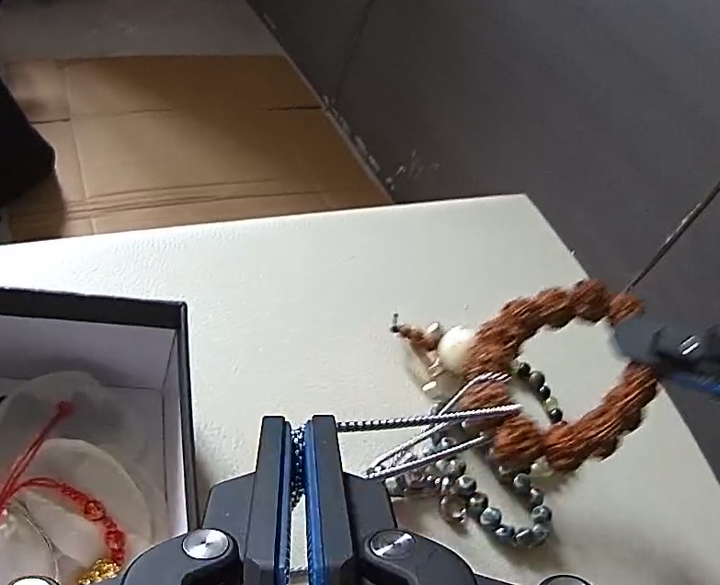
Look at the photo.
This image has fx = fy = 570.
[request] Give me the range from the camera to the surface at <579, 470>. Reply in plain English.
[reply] The surface at <579, 470> lies at roughly 272mm from the camera.
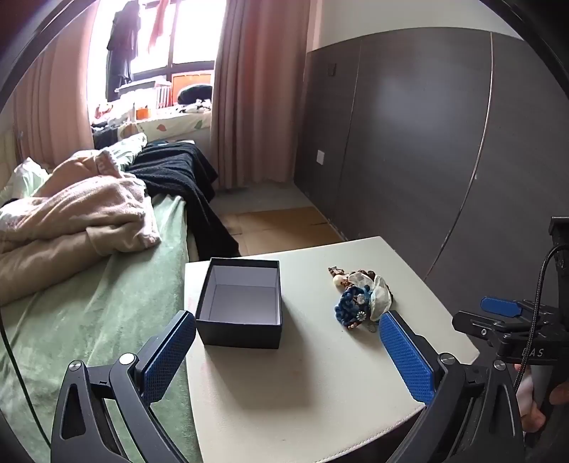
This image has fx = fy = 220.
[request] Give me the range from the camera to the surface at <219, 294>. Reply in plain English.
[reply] The surface at <219, 294> lies at roughly 333mm from the camera.
